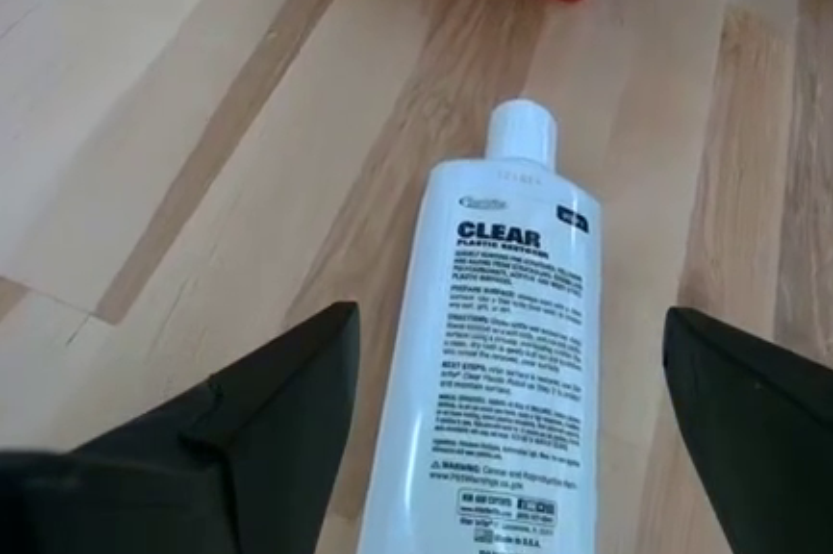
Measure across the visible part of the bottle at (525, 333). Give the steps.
Actual size ≈ 6.3 cm
Opposite edges: (396, 332), (598, 335)
Size in pixels = sqrt((598 - 396)^2 + (335 - 332)^2) = 202 px
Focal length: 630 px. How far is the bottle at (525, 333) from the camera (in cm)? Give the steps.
Distance from the camera = focal length * actual size / size in pixels = 630 * 6.3 / 202 = 19.6 cm
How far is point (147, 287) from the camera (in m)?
0.197
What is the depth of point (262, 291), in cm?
20.7
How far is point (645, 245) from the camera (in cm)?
25.6
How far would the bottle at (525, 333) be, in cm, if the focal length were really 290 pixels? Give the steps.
Distance from the camera = focal length * actual size / size in pixels = 290 * 6.3 / 202 = 9.0 cm
